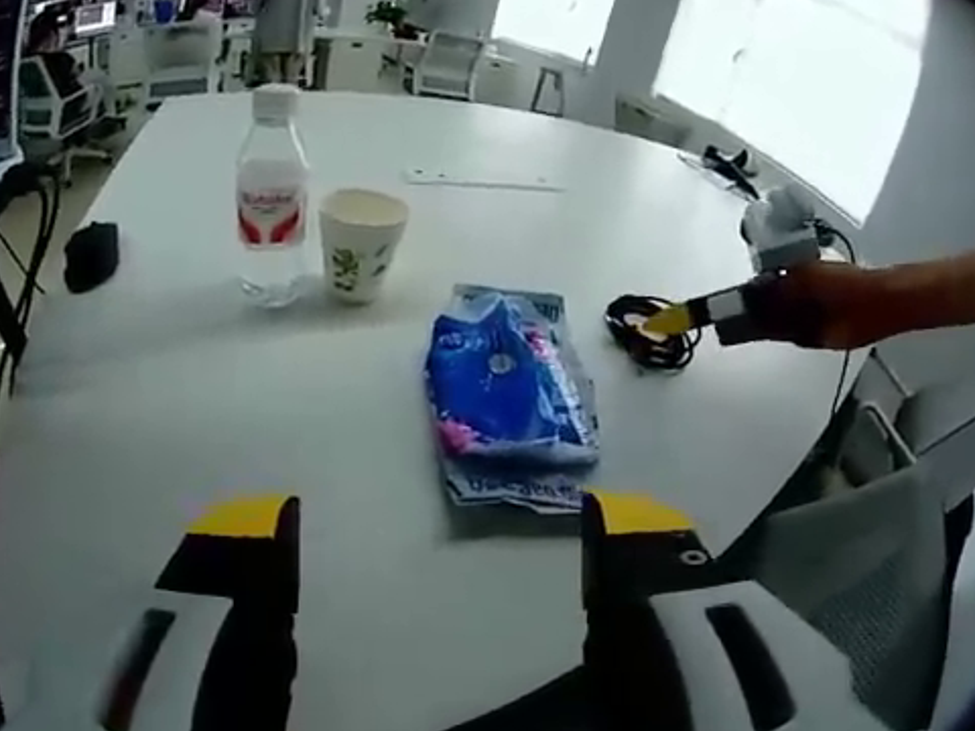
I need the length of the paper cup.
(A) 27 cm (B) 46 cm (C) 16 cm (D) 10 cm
(D)
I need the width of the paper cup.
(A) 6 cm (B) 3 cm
(A)
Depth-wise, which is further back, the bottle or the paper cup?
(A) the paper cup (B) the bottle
(A)
